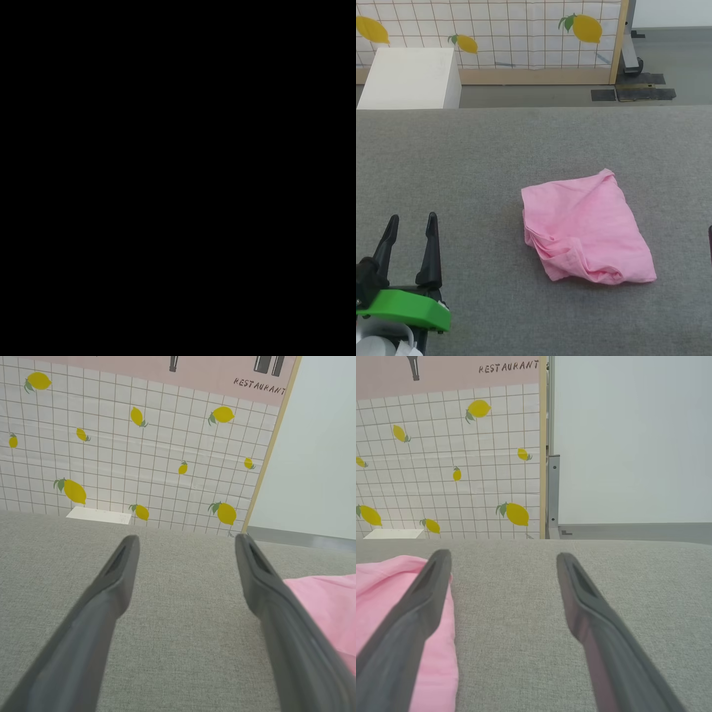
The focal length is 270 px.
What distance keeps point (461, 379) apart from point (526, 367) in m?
0.20

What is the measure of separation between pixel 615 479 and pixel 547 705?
950 millimetres

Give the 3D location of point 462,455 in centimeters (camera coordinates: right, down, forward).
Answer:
(-23.8, -26.8, 88.5)

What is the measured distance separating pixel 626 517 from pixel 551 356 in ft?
2.11

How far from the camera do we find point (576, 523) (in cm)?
114.7

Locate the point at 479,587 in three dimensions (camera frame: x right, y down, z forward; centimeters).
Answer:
(-7.0, 6.9, 34.1)

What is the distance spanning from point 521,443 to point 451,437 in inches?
9.09

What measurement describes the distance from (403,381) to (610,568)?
0.83 meters

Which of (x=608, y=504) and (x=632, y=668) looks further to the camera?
(x=608, y=504)

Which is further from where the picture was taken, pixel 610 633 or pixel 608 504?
pixel 608 504

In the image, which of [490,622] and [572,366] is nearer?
[490,622]

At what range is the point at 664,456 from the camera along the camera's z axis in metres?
1.01

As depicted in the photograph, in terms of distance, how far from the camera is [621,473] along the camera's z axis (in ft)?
3.43

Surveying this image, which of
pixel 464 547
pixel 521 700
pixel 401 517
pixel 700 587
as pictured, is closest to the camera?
pixel 521 700

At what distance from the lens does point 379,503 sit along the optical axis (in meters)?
0.98

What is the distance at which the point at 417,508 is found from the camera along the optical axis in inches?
38.61

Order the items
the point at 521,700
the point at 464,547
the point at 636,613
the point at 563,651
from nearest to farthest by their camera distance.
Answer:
the point at 521,700
the point at 563,651
the point at 636,613
the point at 464,547

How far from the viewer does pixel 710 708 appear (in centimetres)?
22.0

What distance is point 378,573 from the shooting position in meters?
0.25

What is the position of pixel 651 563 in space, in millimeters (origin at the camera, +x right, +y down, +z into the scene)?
(164, 42, 407)

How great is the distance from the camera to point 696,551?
1.472 ft

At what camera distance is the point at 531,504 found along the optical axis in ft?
3.13

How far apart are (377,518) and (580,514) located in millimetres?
825
